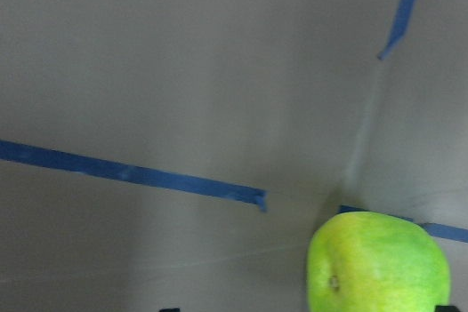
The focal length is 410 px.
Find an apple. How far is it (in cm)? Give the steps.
Location: (378, 273)
Edges: (307, 284), (449, 284)
Size in pixels = 449 - 307 = 142 px
Physical size ≈ 7.8 cm
Distance = focal length × physical size / size in pixels = 410 × 7.8 / 142 = 22.5 cm
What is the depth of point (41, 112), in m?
0.209
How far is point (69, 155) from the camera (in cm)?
21.7
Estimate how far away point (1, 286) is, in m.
0.226
